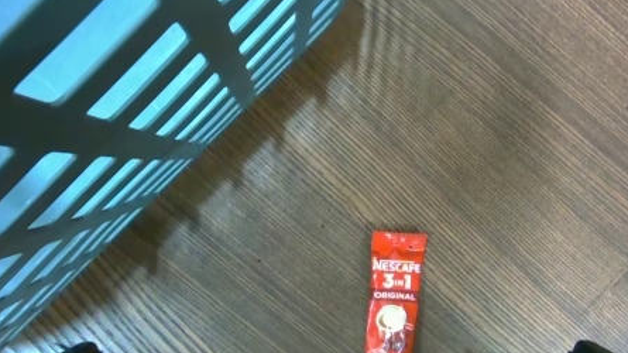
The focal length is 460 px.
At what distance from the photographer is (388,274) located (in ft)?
0.912

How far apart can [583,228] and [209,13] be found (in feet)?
0.885

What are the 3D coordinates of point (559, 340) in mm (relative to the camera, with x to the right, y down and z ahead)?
(161, 107, 283)

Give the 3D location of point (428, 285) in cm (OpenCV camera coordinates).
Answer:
(7.3, 7.0, 28.6)

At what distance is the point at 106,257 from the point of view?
28.9 centimetres

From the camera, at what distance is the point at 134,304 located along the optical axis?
0.288 meters

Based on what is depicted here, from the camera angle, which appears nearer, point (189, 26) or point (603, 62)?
point (189, 26)

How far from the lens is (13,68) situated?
8.5 cm

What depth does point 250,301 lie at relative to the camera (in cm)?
28.7

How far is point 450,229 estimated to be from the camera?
0.288 meters

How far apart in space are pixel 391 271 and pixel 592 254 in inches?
5.29

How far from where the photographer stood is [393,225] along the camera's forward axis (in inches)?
11.36

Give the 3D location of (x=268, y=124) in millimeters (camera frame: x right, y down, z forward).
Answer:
(-28, -32, 293)

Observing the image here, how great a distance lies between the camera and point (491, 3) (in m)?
0.296

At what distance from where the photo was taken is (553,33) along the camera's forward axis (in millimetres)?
294

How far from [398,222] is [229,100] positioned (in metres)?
0.134

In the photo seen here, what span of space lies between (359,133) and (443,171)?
59mm

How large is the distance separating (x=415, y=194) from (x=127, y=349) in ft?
0.676

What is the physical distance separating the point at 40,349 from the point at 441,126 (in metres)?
0.289

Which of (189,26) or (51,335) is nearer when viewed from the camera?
(189,26)
